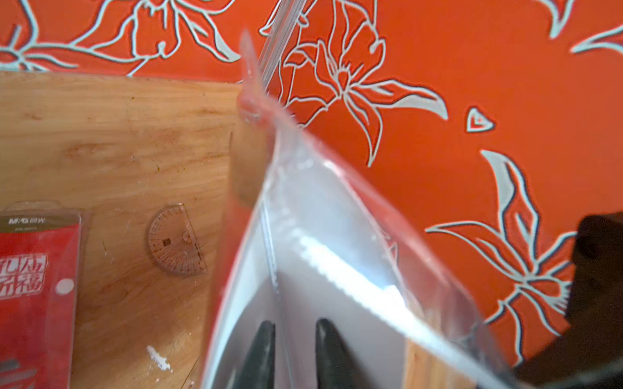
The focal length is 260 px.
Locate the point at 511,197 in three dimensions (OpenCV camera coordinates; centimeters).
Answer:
(31.0, 0.3, 43.5)

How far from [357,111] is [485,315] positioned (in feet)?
1.40

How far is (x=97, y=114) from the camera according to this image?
1.171 ft

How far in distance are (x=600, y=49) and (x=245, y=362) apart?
20.06 inches

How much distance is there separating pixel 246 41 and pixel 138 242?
0.44m

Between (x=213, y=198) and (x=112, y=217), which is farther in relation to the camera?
(x=213, y=198)

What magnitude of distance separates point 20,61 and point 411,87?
24.10 inches

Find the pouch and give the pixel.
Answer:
(340, 240)

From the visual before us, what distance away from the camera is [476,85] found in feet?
1.40

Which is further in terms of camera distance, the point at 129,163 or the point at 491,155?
the point at 491,155

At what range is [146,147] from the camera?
370 millimetres

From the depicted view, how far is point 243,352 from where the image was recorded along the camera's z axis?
0.09 meters

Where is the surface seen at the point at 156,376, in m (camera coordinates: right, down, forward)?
(-0.142, 0.154, 0.235)

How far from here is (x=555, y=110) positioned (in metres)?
0.38

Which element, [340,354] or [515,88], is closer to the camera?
[340,354]

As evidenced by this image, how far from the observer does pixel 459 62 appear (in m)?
0.43

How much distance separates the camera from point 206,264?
12.54 inches

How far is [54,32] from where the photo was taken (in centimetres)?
34.2
